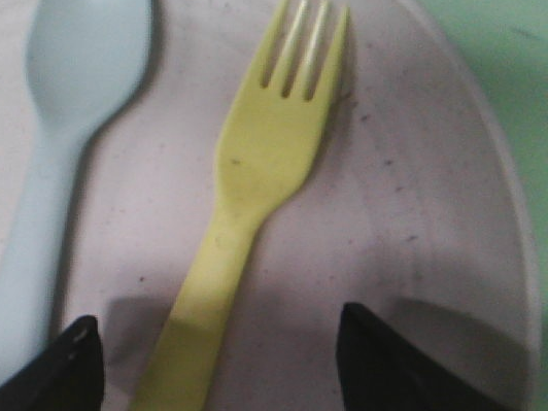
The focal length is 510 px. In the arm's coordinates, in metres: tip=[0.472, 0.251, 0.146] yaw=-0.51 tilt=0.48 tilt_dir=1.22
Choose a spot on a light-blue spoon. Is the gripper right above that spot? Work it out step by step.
Light-blue spoon: pixel (89, 43)
Going straight down, the gripper lands at: (232, 339)
Gap right in the picture ≈ -0.035 m
Gap up in the picture ≈ 0.079 m
Picture right, in the arm's axes = (cos(yaw), sin(yaw)) = (cos(-0.51), sin(-0.51)) = (0.873, -0.488)
Picture up, in the arm's axes = (-sin(yaw), cos(yaw)) = (0.488, 0.873)
Move = gap right · picture right + gap up · picture up = -0.035 · (0.873, -0.488) + 0.079 · (0.488, 0.873) = (0.008, 0.086) m
New position = tip + move = (0.472, 0.251) + (0.008, 0.086) = (0.480, 0.337) m
Distance to move = √(0.008² + 0.086²) = 0.086 m
Lined up (within 0.02 m)? 0.086 ≥ 0.02, so no
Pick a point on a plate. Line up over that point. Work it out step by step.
Plate: pixel (407, 224)
Going straight down, the gripper lands at: (232, 339)
Gap right in the picture ≈ 0.047 m
Gap up in the picture ≈ 0.029 m
Picture right, in the arm's axes = (cos(yaw), sin(yaw)) = (cos(-0.51), sin(-0.51)) = (0.873, -0.488)
Picture up, in the arm's axes = (-sin(yaw), cos(yaw)) = (0.488, 0.873)
Move = gap right · picture right + gap up · picture up = 0.047 · (0.873, -0.488) + 0.029 · (0.488, 0.873) = (0.055, 0.002) m
New position = tip + move = (0.472, 0.251) + (0.055, 0.002) = (0.527, 0.253) m
Distance to move = √(0.055² + 0.002²) = 0.055 m
Lined up to begin with (within 0.02 m)? 0.055 ≥ 0.02, so no
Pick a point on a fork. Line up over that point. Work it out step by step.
Fork: pixel (274, 126)
Going straight down, the gripper lands at: (232, 339)
Gap right in the picture ≈ 0.013 m
Gap up in the picture ≈ 0.054 m
Picture right, in the arm's axes = (cos(yaw), sin(yaw)) = (cos(-0.51), sin(-0.51)) = (0.873, -0.488)
Picture up, in the arm's axes = (-sin(yaw), cos(yaw)) = (0.488, 0.873)
Move = gap right · picture right + gap up · picture up = 0.013 · (0.873, -0.488) + 0.054 · (0.488, 0.873) = (0.038, 0.041) m
New position = tip + move = (0.472, 0.251) + (0.038, 0.041) = (0.510, 0.292) m
Distance to move = √(0.038² + 0.041²) = 0.056 m
Lined up to begin with (within 0.02 m)? 0.056 ≥ 0.02, so no
